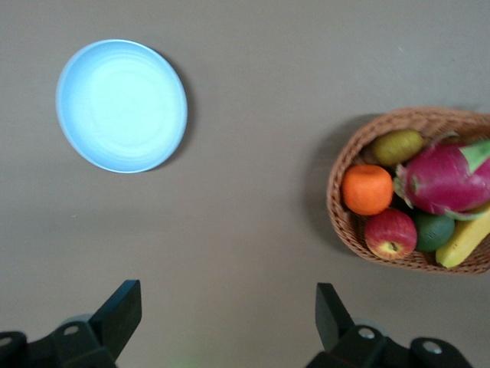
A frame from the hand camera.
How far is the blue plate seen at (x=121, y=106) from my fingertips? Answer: 407 mm
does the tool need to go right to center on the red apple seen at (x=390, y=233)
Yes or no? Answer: yes
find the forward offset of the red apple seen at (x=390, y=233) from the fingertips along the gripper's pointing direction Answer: 251 mm
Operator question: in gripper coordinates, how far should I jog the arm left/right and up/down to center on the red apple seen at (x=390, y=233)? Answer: right by 212 mm / down by 25 mm
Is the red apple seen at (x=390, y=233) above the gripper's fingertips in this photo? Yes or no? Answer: yes
